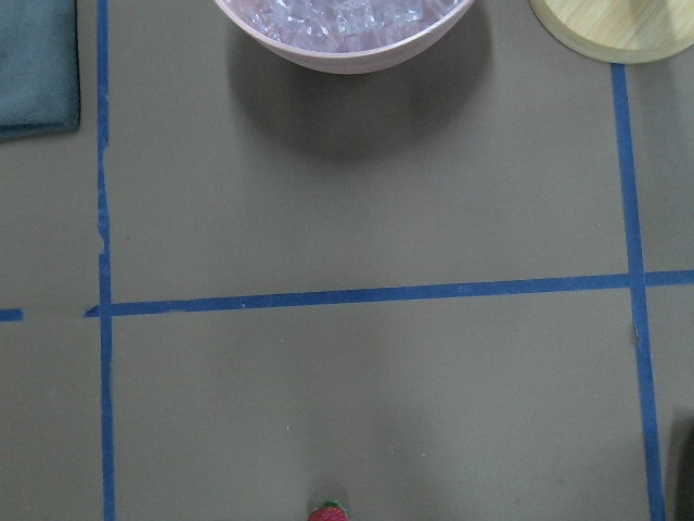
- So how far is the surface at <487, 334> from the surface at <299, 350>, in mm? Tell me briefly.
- I'd say 138 mm.
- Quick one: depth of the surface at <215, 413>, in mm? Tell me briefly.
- It's roughly 381 mm from the lens.
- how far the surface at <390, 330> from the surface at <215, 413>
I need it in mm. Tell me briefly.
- About 148 mm apart.
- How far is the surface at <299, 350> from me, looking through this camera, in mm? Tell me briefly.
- The depth is 377 mm.
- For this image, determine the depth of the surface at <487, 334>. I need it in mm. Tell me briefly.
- It's roughly 362 mm from the lens.
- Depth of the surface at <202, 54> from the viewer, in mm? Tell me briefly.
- The depth is 399 mm.
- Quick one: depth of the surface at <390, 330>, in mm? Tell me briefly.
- That's 370 mm.
